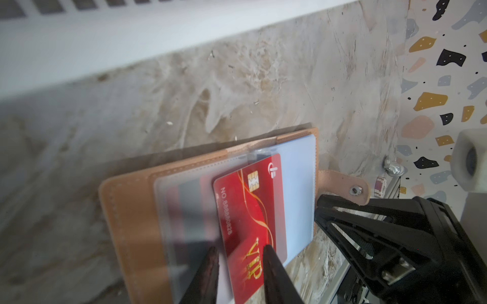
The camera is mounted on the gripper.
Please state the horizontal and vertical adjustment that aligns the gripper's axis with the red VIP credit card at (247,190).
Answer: right: 4 mm, then up: 28 mm
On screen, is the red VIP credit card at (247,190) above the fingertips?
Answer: yes
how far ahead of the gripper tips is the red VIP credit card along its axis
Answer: 18 mm
